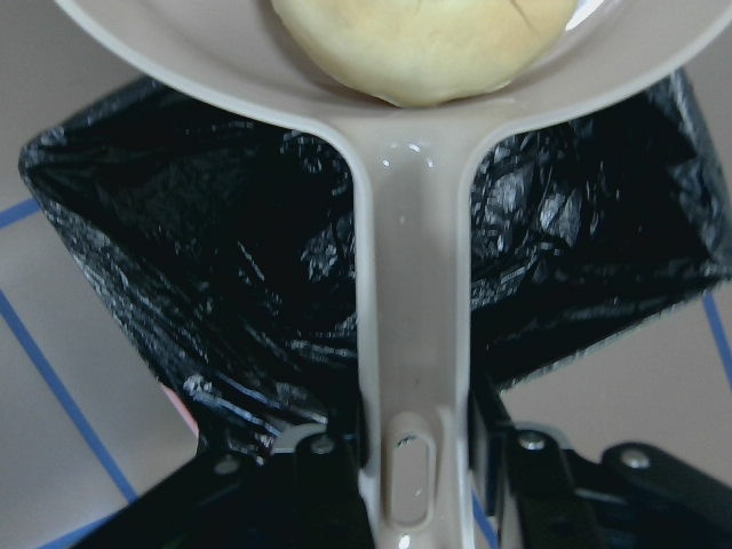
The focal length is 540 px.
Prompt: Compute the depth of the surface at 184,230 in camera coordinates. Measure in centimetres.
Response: approx. 30.3 cm

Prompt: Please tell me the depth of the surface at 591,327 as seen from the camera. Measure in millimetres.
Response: approx. 317 mm

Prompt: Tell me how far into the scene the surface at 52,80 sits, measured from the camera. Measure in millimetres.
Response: approx. 348 mm

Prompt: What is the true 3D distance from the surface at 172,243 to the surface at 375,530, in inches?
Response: approx. 8.1 in

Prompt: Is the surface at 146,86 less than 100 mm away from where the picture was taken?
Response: no

